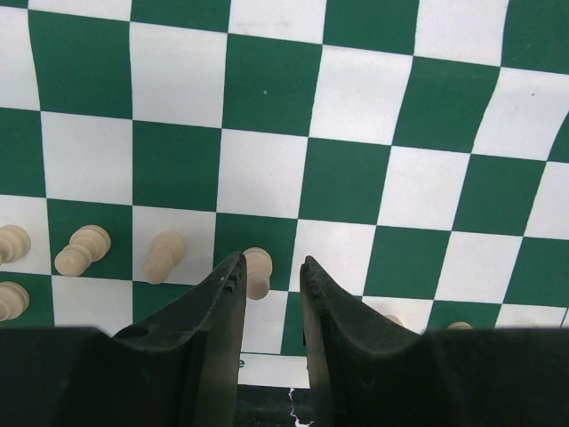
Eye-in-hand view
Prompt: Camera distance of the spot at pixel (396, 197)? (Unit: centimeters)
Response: The depth is 17.6 centimeters.

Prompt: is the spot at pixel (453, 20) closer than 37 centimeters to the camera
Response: yes

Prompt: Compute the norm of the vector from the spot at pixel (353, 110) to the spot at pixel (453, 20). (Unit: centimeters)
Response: I'd say 5.3 centimeters.

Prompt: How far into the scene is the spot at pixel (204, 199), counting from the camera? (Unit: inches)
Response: Around 6.7 inches.

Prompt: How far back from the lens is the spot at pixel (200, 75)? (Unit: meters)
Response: Looks like 0.154 meters.

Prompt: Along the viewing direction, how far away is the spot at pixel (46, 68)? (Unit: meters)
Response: Its depth is about 0.149 meters.

